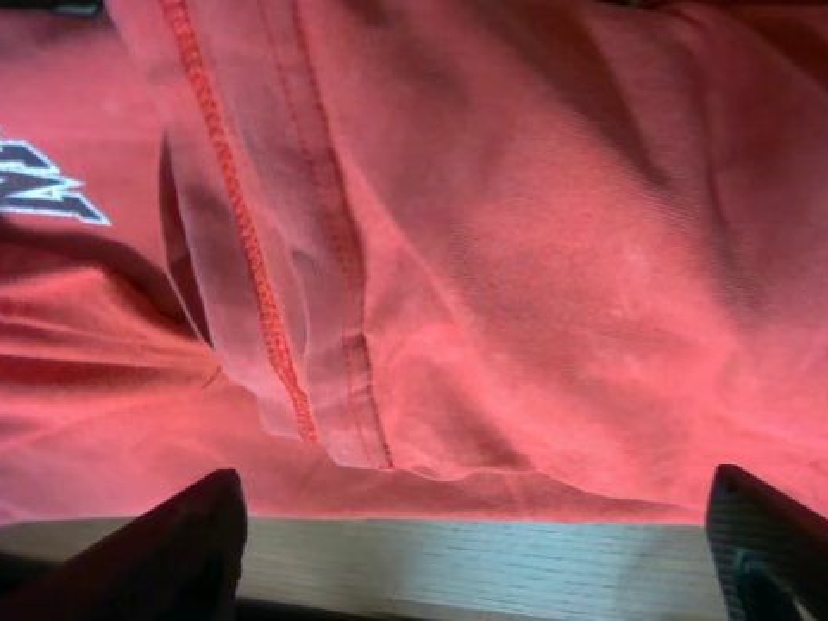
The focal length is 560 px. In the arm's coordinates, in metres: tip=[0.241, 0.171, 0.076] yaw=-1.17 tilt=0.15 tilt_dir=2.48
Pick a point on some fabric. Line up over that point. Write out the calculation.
Fabric: pixel (445, 259)
Spot straight below the gripper: (504, 333)
Gap right in the picture ≈ -0.016 m
Gap up in the picture ≈ 0.020 m
Picture right, in the arm's axes = (cos(yaw), sin(yaw)) = (cos(-1.17), sin(-1.17)) = (0.390, -0.921)
Picture up, in the arm's axes = (-sin(yaw), cos(yaw)) = (0.921, 0.390)
Move = gap right · picture right + gap up · picture up = -0.016 · (0.390, -0.921) + 0.020 · (0.921, 0.390) = (0.012, 0.023) m
New position = tip + move = (0.241, 0.171) + (0.012, 0.023) = (0.253, 0.194) m
Length of the move = √(0.012² + 0.023²) = 0.026 m
Already lined up (within 0.02 m)? 0.026 ≥ 0.02, so no
